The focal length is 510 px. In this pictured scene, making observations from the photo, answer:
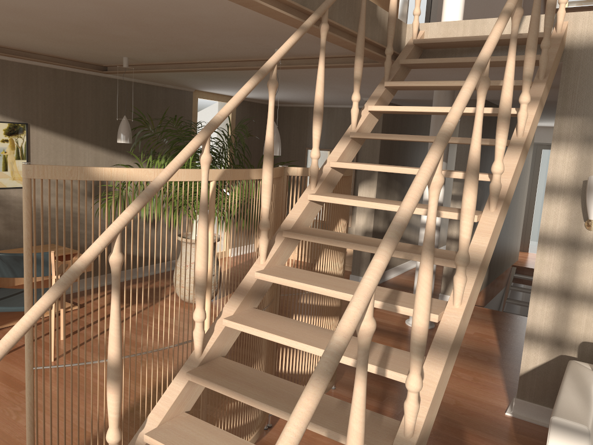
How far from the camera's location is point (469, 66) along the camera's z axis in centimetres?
332

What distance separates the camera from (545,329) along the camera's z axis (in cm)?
346

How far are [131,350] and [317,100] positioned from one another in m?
2.75

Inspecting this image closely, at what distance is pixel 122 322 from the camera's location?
16.0 ft

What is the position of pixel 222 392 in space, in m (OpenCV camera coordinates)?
(-0.28, 0.65, 1.96)

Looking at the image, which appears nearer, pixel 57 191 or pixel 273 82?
pixel 57 191

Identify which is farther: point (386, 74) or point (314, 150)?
point (386, 74)

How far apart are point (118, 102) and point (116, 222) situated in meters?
4.60

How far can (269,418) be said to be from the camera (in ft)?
10.6

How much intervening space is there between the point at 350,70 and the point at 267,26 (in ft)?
4.06

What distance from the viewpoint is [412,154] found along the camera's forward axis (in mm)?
7389

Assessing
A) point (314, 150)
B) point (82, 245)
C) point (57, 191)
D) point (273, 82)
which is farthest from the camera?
point (82, 245)

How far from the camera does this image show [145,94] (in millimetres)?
6162

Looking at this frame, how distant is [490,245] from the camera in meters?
2.17

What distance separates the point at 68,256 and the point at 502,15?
4584 millimetres

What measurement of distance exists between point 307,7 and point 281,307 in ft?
11.8

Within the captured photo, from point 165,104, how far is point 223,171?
4506 millimetres

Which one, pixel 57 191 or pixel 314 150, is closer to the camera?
pixel 57 191

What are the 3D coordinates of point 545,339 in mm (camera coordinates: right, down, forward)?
(1682, 787, 3466)

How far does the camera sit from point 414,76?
4.29m

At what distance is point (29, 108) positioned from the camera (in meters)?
5.02

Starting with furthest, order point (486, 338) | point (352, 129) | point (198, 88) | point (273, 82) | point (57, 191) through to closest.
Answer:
point (198, 88), point (486, 338), point (352, 129), point (273, 82), point (57, 191)

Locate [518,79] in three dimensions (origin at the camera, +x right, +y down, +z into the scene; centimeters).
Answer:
(176, -114, 408)
